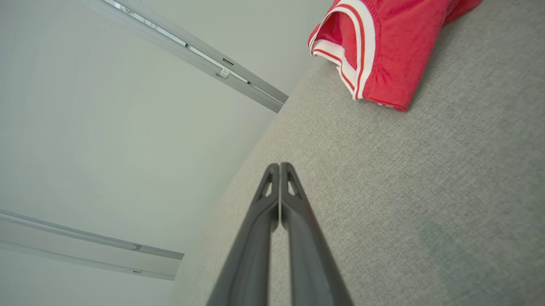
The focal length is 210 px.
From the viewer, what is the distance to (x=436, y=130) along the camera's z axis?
5.89 inches

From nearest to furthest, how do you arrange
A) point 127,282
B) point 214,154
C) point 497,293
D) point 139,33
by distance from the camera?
1. point 497,293
2. point 139,33
3. point 214,154
4. point 127,282

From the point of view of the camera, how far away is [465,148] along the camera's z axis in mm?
131

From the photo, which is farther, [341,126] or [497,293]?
[341,126]

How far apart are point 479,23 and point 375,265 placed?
0.20 metres

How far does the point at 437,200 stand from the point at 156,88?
76.3 cm

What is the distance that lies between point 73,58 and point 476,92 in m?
0.89

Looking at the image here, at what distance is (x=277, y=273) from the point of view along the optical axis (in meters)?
0.23

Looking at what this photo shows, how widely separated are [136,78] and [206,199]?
0.56 meters

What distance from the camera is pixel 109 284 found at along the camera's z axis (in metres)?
0.93

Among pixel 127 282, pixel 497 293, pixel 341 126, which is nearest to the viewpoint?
pixel 497 293

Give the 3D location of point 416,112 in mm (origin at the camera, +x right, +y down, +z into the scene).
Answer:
(118, -34, 168)

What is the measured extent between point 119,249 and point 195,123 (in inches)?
33.20

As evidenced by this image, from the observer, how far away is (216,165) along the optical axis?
86.5cm

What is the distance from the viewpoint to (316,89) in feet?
1.07

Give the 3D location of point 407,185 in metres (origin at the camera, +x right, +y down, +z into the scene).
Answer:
(0.100, 0.024, 0.152)

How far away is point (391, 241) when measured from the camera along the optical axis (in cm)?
14.7

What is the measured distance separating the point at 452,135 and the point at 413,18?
0.334 ft

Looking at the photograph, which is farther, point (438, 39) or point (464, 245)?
point (438, 39)

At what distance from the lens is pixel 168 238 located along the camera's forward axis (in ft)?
3.56

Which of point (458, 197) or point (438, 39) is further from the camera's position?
point (438, 39)

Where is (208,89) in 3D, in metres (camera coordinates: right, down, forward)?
(-0.208, -0.214, 0.694)

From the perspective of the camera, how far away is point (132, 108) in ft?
2.29
